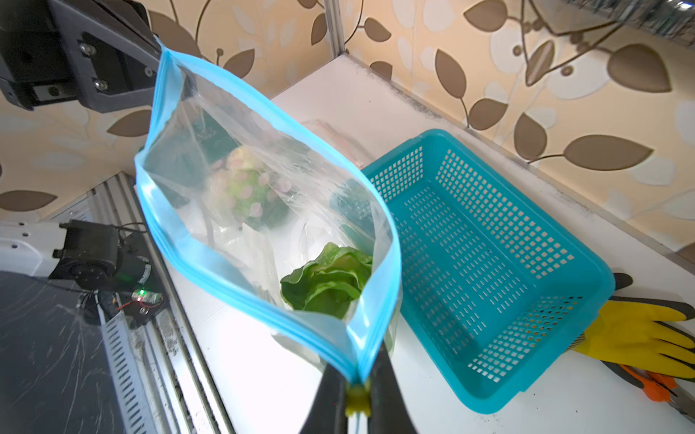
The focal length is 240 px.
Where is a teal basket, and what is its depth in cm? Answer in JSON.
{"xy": [508, 288], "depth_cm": 42.0}
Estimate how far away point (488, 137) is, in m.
0.59
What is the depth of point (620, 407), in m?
0.34
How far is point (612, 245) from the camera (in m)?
0.44
